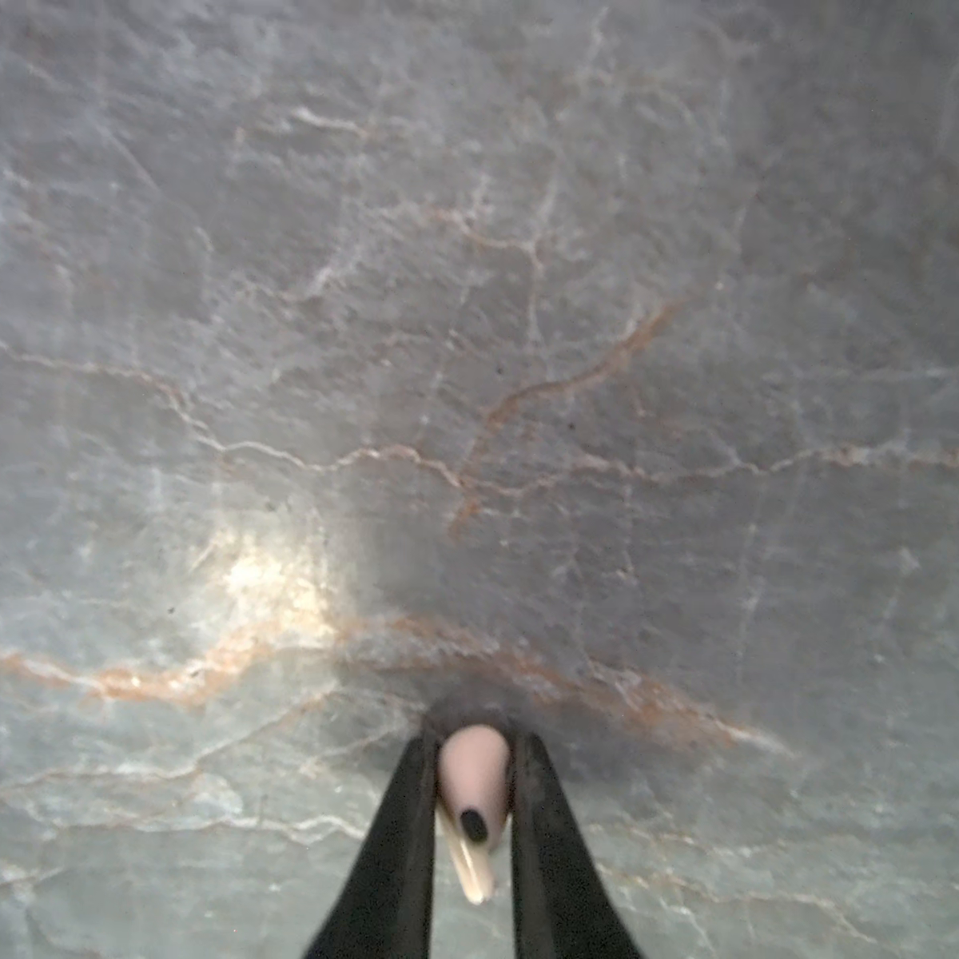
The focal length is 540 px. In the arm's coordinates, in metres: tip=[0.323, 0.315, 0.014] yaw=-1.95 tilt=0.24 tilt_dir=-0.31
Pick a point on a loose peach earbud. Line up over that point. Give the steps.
Loose peach earbud: pixel (469, 784)
Where the gripper would land: (468, 772)
Error right in the image ≈ 0.000 m
Error up in the image ≈ 0.003 m
Image right, in the arm's axes = (cos(yaw), sin(yaw)) = (cos(-1.95), sin(-1.95)) = (-0.370, -0.929)
Image up, in the arm's axes = (-sin(yaw), cos(yaw)) = (0.929, -0.370)
Move = error right × image right + error up × image up = 0.000 × (-0.370, -0.929) + 0.003 × (0.929, -0.370) = (0.003, -0.001) m
New position = tip + move = (0.323, 0.315) + (0.003, -0.001) = (0.326, 0.314) m
Distance to move = √(0.003² + (-0.001)²) = 0.003 m
Lined up before moving (within 0.02 m)? 0.003 < 0.02, so yes
